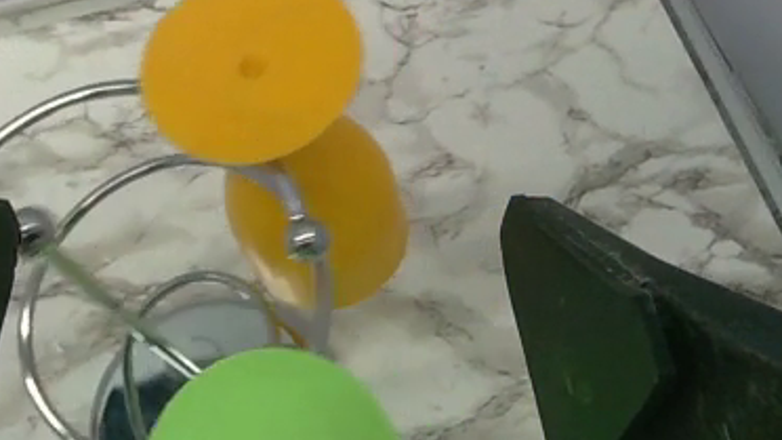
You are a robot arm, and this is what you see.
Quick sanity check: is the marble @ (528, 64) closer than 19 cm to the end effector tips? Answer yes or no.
no
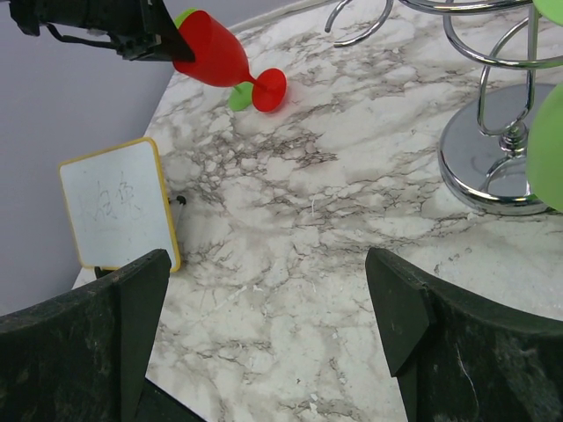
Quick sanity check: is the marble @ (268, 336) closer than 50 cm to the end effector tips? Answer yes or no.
yes
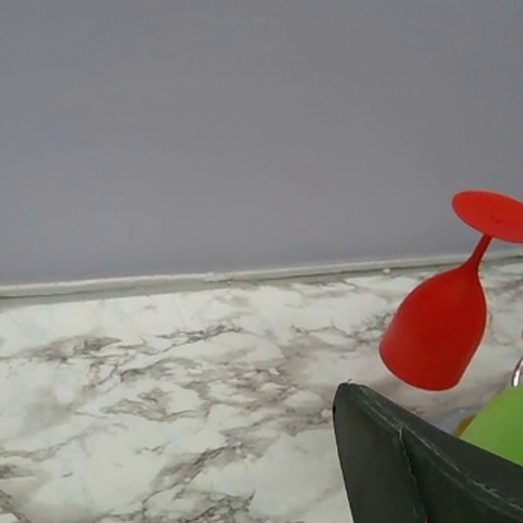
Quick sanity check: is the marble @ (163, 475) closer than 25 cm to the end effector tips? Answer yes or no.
no
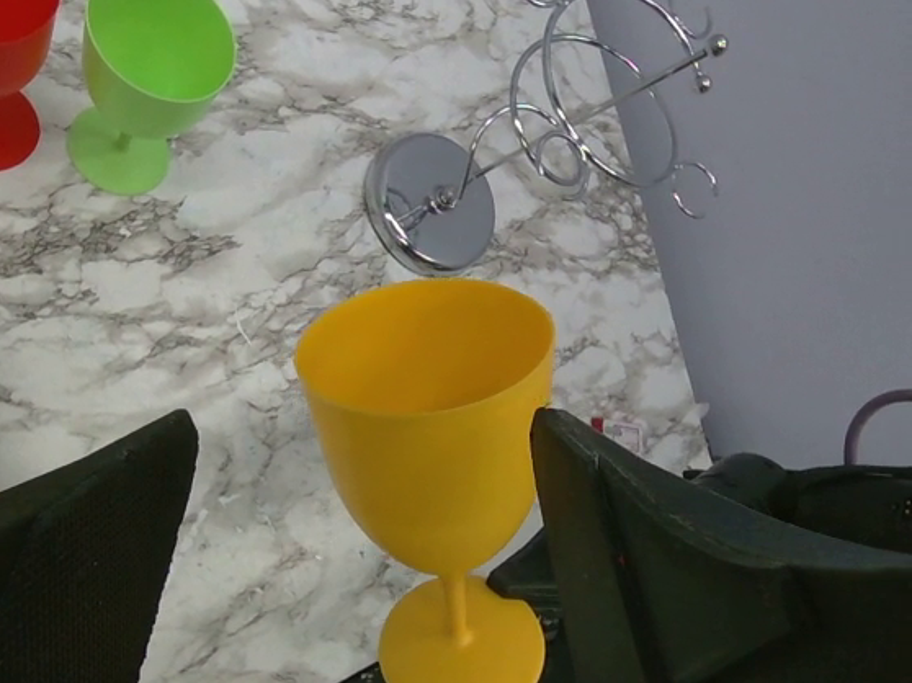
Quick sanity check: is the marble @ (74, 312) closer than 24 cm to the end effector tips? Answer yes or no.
no
